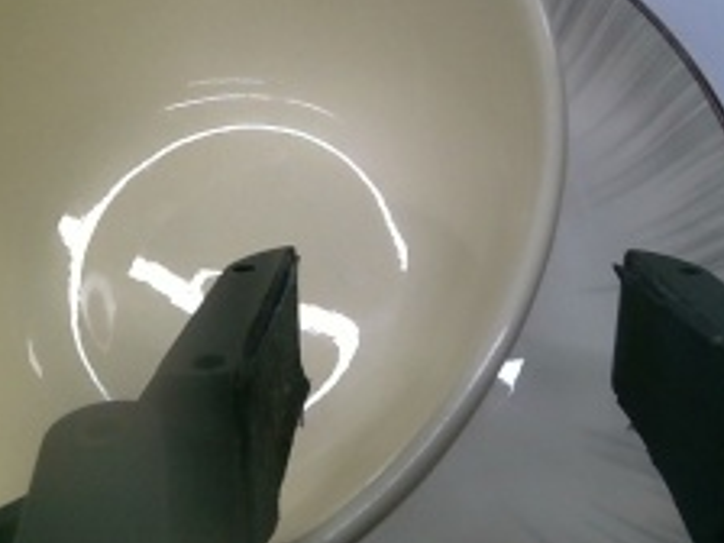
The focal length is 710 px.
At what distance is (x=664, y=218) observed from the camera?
13.3cm

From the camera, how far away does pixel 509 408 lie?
13.5cm

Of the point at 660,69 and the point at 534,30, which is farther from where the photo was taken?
the point at 660,69

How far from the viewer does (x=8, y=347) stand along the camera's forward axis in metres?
0.124

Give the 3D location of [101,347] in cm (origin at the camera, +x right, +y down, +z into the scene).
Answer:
(-5.1, 1.5, 14.2)

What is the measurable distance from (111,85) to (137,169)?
19mm

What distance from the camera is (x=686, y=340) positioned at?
0.253 feet

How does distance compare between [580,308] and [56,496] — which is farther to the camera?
[580,308]

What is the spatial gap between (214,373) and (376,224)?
0.285ft

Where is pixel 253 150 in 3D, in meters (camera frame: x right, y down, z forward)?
(-0.024, -0.027, 0.157)

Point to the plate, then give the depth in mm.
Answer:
[651,147], 134 mm

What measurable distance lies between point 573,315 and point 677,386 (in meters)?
0.061

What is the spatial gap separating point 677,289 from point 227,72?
0.350 feet

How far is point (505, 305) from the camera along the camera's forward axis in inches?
2.80

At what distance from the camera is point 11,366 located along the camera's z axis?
0.123 meters

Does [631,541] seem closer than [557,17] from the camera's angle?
Yes

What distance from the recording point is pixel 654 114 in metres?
0.133

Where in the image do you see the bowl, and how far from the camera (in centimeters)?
(37,114), 14.0 centimeters

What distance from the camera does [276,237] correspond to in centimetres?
15.0
